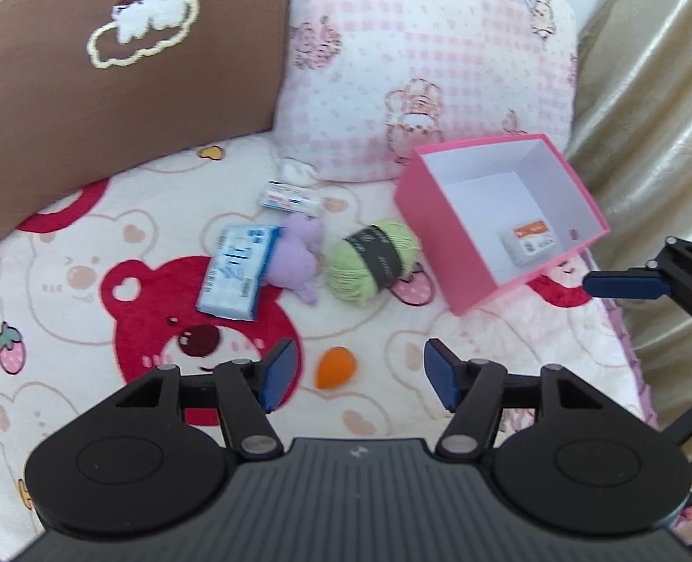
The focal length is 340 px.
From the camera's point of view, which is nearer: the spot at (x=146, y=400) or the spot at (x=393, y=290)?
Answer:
the spot at (x=146, y=400)
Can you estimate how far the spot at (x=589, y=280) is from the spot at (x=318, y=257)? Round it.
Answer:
0.33 m
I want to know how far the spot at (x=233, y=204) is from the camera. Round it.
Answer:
0.44 m
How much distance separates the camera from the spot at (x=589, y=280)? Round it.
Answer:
0.17 m
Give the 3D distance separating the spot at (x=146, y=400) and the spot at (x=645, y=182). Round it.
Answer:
0.93 m
